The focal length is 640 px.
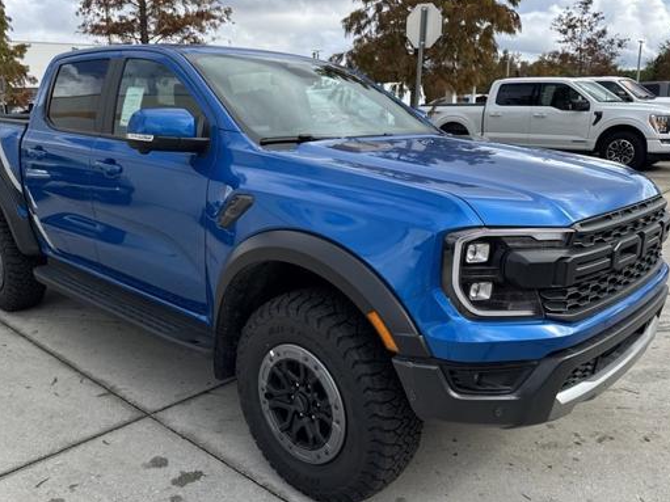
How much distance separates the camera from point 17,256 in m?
4.40

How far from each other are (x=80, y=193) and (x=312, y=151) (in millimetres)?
1616

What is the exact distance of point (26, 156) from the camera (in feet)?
13.4

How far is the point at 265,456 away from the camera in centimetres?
267

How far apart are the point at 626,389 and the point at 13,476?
10.0 feet

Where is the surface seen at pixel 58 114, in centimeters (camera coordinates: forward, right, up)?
(397, -173, 85)

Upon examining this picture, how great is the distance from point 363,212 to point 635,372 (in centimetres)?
236

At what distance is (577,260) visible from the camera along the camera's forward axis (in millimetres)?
2111

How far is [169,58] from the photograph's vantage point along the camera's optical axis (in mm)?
3174

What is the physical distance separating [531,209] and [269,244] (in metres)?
0.95

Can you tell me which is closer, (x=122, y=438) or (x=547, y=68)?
(x=122, y=438)

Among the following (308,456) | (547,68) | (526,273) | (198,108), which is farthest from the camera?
(547,68)

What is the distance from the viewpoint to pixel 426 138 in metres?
3.33

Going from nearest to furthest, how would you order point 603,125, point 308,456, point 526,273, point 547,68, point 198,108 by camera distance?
1. point 526,273
2. point 308,456
3. point 198,108
4. point 603,125
5. point 547,68

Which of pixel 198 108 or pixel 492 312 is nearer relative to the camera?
pixel 492 312

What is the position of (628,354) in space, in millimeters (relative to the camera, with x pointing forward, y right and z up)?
(2534, 1140, -403)

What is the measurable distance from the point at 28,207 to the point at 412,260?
310 cm

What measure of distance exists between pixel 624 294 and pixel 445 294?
876 mm

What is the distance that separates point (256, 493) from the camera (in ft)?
8.45

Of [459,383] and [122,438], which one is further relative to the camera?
[122,438]

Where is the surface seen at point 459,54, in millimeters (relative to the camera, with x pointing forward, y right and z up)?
(14049, 2678, 4238)

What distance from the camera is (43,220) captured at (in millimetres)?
4027

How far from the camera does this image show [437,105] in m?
14.7
